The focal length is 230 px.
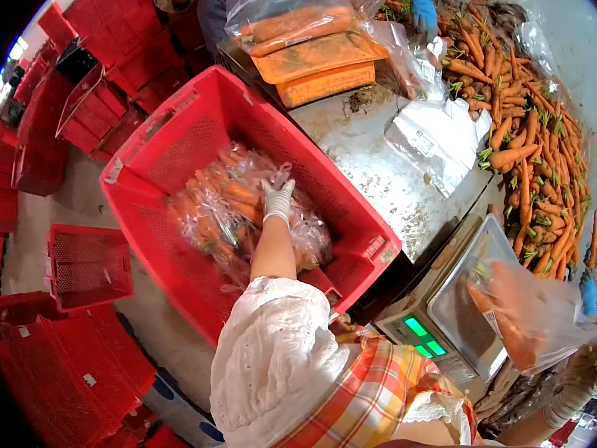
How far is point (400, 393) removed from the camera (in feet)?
0.54

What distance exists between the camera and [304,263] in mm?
646

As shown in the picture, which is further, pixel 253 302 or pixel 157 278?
pixel 157 278

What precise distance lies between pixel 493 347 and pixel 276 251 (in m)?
0.53

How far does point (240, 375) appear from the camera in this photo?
15.3 centimetres

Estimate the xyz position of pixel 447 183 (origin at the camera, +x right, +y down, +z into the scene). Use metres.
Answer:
(0.349, -0.096, 0.451)

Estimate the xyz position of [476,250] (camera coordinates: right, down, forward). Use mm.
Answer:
(336, 52, 337)

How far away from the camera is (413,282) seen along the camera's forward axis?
44.5 centimetres

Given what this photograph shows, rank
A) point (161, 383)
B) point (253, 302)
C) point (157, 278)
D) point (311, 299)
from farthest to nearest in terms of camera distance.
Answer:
point (161, 383) → point (157, 278) → point (311, 299) → point (253, 302)

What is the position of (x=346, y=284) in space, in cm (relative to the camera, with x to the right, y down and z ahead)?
(10.2, 13.1, 47.4)

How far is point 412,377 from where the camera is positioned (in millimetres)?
202

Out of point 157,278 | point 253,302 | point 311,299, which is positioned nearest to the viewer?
point 253,302

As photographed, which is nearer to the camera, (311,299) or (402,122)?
(311,299)

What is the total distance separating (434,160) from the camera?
0.44m

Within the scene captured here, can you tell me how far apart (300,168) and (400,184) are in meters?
0.24

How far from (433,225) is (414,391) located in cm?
37.7

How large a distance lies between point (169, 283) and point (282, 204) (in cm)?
30.4

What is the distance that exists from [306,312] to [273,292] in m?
0.05

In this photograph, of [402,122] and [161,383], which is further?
[161,383]

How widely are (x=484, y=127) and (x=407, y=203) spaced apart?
35.9cm

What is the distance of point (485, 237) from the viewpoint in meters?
0.34

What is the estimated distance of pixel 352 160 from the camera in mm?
456

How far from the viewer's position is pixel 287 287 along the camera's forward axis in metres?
0.28
